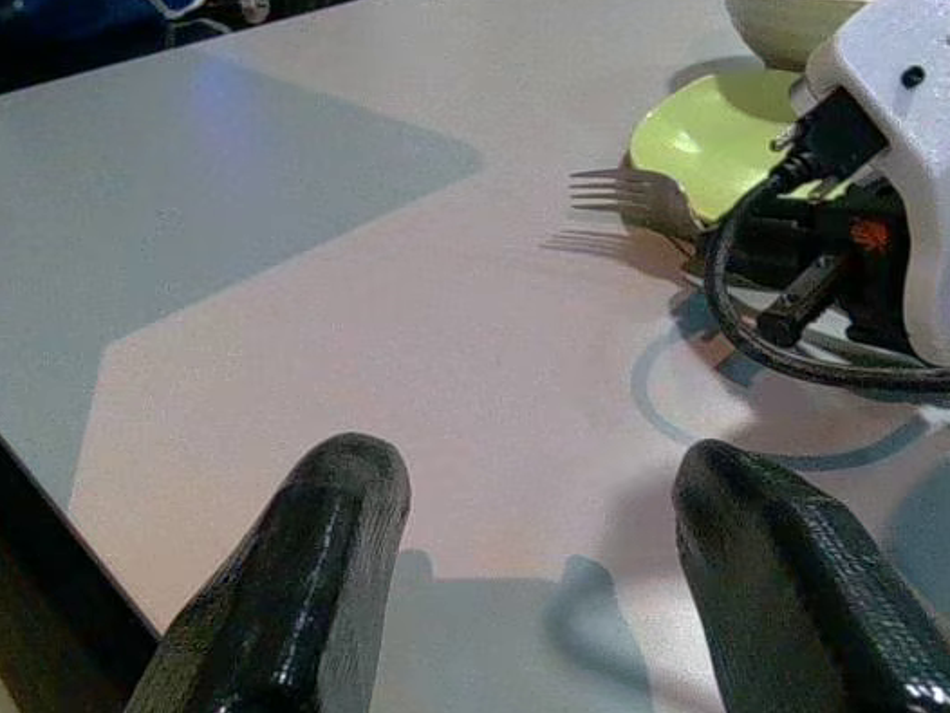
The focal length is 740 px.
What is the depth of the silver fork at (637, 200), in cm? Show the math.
Physical size ≈ 2.5 cm
Edge pixels: (631, 221), (647, 169)
Size in the image = √((647 - 631)² + (221 - 169)²) = 54 px
Distance = focal length · physical size / size in the image = 740 · 2.5 / 54 = 34.3 cm
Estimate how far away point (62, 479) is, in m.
0.25
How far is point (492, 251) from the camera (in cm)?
34.1
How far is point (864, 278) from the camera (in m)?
0.23
